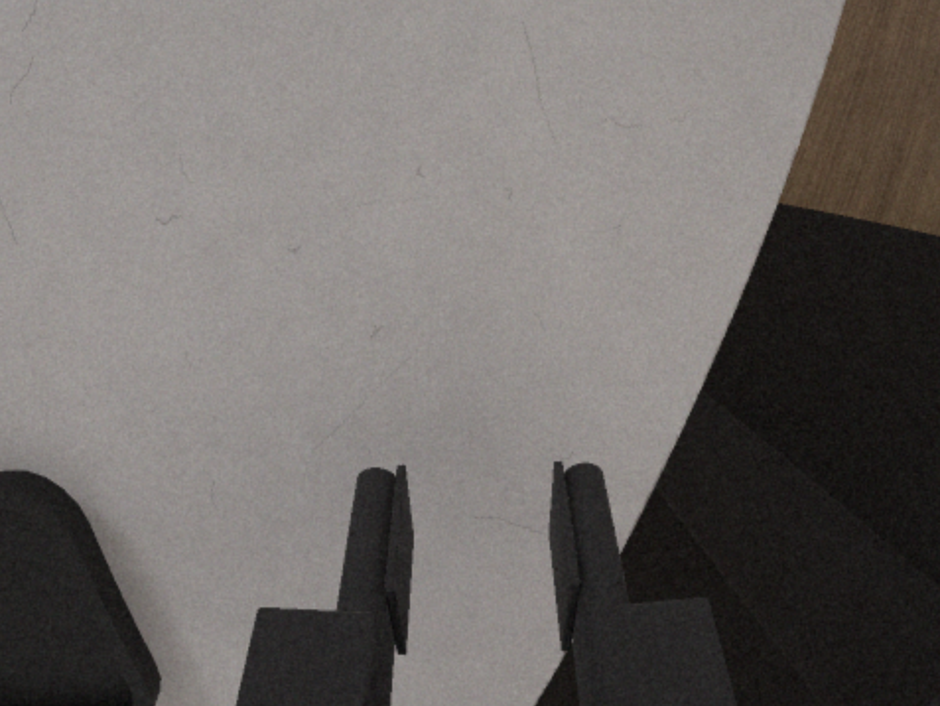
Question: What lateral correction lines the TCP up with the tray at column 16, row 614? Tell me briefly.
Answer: Just about 14.9 cm to the left.

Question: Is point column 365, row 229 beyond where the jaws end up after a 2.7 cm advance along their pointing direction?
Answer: Yes.

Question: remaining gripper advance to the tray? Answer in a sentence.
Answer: That'd be 0.7 cm.

